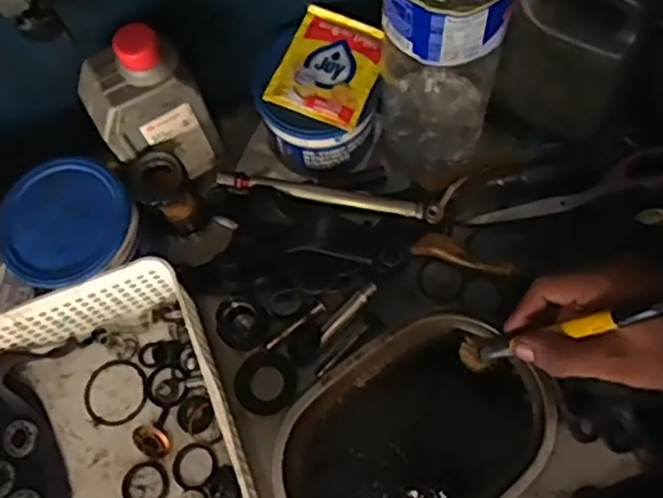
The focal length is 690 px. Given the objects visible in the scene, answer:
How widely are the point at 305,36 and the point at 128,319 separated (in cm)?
28.1

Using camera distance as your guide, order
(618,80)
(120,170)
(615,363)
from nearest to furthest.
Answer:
(615,363), (618,80), (120,170)

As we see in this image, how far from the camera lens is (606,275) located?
424mm

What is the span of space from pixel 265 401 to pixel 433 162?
255 millimetres

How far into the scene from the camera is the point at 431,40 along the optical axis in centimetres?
43.4

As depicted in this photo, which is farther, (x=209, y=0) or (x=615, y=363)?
(x=209, y=0)

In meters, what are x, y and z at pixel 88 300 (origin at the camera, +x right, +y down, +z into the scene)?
(-0.191, 0.040, 0.552)

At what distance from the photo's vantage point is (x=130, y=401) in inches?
22.78

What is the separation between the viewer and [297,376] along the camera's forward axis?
0.574 meters

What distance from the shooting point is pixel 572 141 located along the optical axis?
1.997ft

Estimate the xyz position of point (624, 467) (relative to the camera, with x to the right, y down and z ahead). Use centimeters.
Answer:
(22.6, 16.8, 53.2)

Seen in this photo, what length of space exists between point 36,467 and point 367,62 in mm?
415

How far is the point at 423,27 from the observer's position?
1.396 ft

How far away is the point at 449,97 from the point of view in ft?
2.040

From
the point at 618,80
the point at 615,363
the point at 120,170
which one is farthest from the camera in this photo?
the point at 120,170

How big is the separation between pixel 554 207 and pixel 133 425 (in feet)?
1.281

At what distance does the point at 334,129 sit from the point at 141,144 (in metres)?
0.152

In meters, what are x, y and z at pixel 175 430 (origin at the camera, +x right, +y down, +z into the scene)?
(-0.124, 0.143, 0.560)

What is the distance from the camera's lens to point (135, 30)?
471 mm

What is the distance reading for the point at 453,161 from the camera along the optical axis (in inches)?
24.41

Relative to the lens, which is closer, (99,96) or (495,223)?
(99,96)

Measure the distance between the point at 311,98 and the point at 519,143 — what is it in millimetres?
204

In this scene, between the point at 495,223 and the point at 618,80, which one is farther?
the point at 495,223
